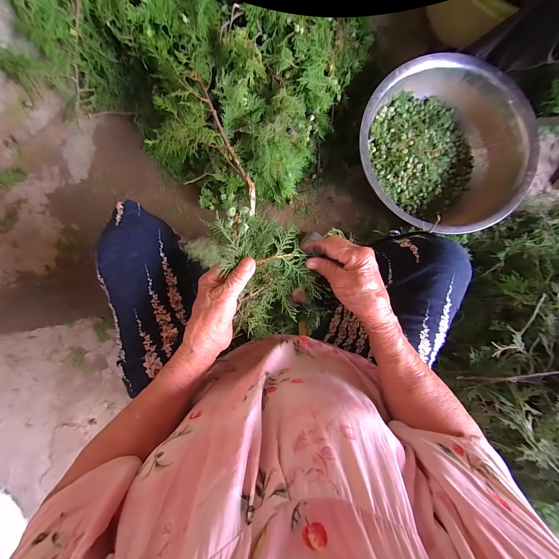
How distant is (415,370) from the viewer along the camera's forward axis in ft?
0.93

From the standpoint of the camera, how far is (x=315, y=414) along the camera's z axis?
0.23m

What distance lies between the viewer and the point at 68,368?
73.3 centimetres

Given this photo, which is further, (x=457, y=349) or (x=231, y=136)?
(x=231, y=136)

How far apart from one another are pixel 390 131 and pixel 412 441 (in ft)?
2.48

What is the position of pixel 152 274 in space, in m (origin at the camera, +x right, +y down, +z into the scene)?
(-0.171, -0.006, 0.327)

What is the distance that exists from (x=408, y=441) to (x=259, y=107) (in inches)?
27.41

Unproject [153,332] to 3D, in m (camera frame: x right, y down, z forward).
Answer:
(-0.168, 0.071, 0.323)

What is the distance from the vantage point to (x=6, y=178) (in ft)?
2.31

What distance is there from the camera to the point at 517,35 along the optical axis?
0.54 meters

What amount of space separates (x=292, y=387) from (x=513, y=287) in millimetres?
587

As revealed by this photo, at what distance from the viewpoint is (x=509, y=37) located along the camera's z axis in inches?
21.59

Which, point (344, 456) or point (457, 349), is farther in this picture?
point (457, 349)

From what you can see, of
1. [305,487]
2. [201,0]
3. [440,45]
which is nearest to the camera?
[305,487]

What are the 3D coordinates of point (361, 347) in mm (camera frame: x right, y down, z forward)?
(132, 110, 391)

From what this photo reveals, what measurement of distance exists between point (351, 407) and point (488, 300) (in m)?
0.52

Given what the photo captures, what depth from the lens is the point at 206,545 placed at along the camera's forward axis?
14.3cm

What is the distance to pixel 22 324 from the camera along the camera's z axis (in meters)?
0.72

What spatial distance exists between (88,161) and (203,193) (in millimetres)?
372

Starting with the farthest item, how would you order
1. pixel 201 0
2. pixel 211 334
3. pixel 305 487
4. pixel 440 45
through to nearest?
pixel 440 45 → pixel 201 0 → pixel 211 334 → pixel 305 487

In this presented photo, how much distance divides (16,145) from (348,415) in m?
1.06

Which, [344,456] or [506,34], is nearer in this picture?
[344,456]

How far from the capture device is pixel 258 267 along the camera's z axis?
298 millimetres
